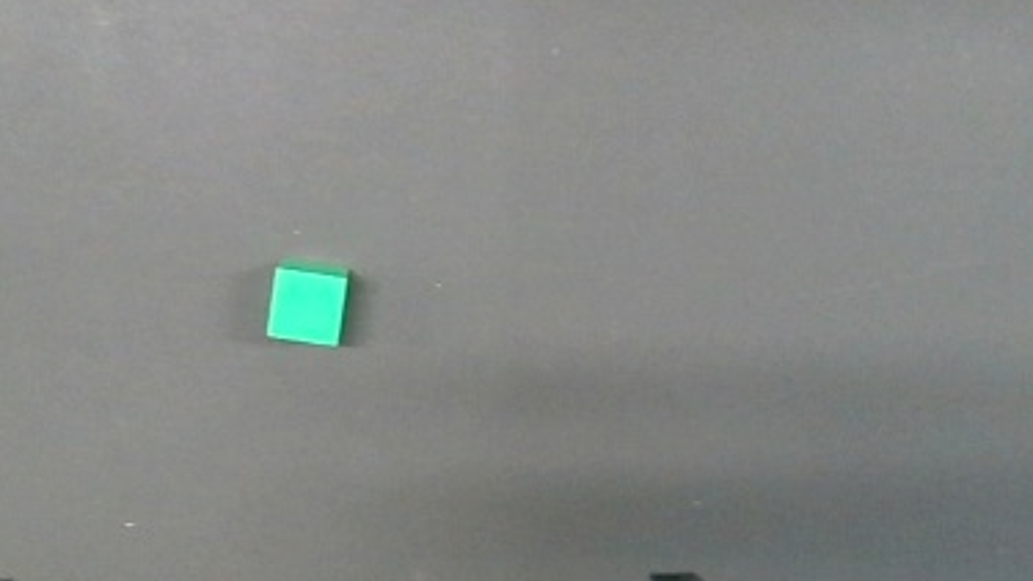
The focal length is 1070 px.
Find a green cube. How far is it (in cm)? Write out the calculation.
Pixel: (307, 304)
Edges: (303, 343), (313, 264)
Apparent size = √((313 - 303)² + (343 - 264)²) = 80 px
Actual size ≈ 4.1 cm
Distance = focal length × actual size / apparent size = 1070 × 4.1 / 80 = 54.8 cm
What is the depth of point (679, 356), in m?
0.574
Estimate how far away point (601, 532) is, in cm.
58.3
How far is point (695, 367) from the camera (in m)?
0.575
